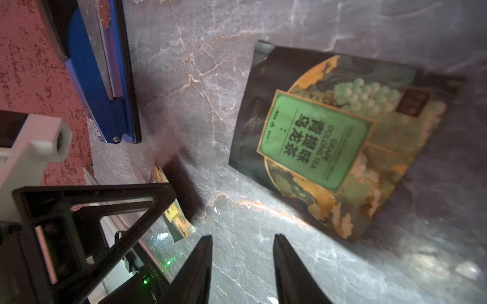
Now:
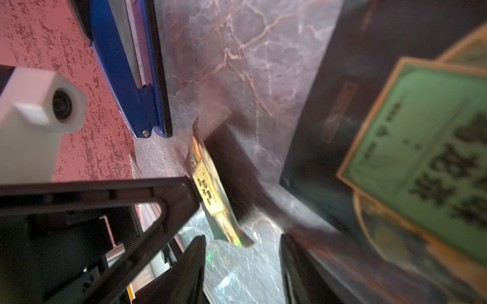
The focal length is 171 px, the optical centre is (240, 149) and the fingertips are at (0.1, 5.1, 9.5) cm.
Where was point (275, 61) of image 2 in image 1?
[222, 86]
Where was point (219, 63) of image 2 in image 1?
[185, 84]
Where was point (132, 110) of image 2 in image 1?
[104, 119]
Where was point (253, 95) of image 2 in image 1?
[209, 106]
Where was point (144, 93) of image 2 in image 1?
[115, 104]
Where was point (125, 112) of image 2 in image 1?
[97, 120]
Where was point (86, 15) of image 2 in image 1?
[64, 34]
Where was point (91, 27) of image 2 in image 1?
[69, 46]
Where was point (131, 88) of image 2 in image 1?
[103, 100]
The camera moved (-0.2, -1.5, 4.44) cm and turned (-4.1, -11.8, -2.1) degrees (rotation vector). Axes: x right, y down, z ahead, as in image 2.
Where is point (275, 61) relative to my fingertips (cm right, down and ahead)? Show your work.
Match in image 1: (222, 86)
Lens distortion: small
Without the rotation = (222, 86) rotated by (4.1, 11.8, 2.1) degrees = (260, 72)
Disparity in x = 260 − 275 = -15 px
Pixels from centre = 260 − 240 = 20 px
Depth = (focal length × move right − pixels from centre × move ahead) / disparity = (171 × (-0.2) − 20 × 4.44) / (-15) = (-34.2 − 88.8) / (-15) = -123 / (-15) = 8.2 cm
Right of the camera ≈ 1.7 cm
Down from the camera ≈ -3.9 cm
Offset = (right, down, depth) − fingertips = (1.7, -3.9, 8.2) − (0.1, 5.1, 9.5) = (1.6, -9.0, -1.3) cm
Between the fingers? no
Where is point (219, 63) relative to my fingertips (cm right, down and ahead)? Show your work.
Match in image 1: (185, 84)
Lens distortion: small
Without the rotation = (185, 84) rotated by (4.1, 11.8, 2.1) degrees = (223, 71)
Disparity in y = 71 − 63 = 8 px, too small to triangulate
Depth ≈ 10.5 cm
Right of the camera ≈ -1.3 cm
Down from the camera ≈ -4.9 cm
Offset = (right, down, depth) − fingertips = (-1.3, -4.9, 10.5) − (0.1, 5.1, 9.5) = (-1.4, -10.0, 1.0) cm
Between the fingers? no
